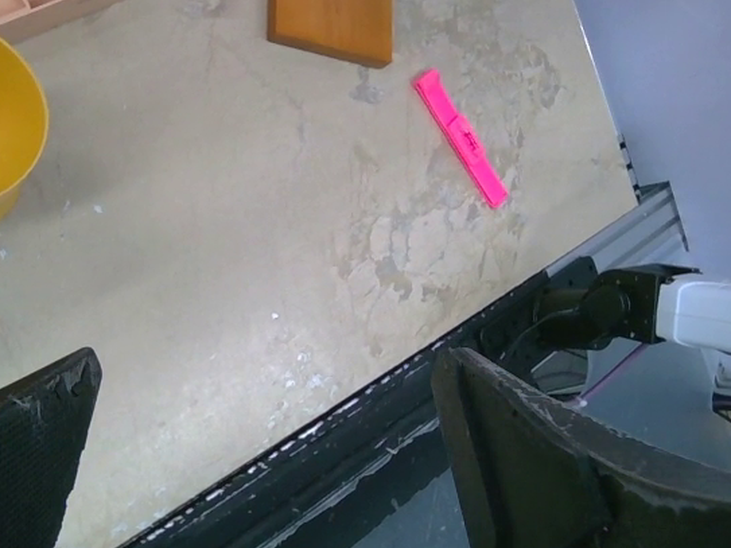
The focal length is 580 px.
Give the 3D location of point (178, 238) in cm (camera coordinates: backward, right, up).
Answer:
(-44.1, -14.7, 2.7)

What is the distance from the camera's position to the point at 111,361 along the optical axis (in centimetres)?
41.0

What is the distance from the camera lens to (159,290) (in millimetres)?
431

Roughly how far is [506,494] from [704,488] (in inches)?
2.09

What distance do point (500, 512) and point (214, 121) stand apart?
410 mm

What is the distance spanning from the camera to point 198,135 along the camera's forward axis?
1.488 ft

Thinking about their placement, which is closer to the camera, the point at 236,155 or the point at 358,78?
the point at 236,155

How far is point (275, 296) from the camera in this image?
0.48 meters

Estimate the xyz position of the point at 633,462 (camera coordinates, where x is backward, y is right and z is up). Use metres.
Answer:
(-0.083, 0.036, -0.026)

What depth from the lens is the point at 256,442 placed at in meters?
0.47

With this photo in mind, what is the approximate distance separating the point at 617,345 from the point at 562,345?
0.437ft

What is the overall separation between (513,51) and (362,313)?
35.5 cm

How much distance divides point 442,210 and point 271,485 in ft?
1.01

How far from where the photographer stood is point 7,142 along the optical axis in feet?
0.96

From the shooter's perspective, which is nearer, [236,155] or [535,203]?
[236,155]

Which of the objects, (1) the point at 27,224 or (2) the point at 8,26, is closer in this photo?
(2) the point at 8,26

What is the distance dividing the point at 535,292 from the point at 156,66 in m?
0.45

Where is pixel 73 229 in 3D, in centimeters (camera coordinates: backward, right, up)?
(-39.7, -21.1, 3.2)

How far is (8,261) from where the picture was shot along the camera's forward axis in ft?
1.23

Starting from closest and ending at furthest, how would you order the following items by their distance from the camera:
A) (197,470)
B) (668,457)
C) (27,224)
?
(668,457) → (27,224) → (197,470)

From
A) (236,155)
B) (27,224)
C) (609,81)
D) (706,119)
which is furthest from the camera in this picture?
(609,81)

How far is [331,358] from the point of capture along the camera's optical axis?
1.685 ft

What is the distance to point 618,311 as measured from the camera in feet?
1.76
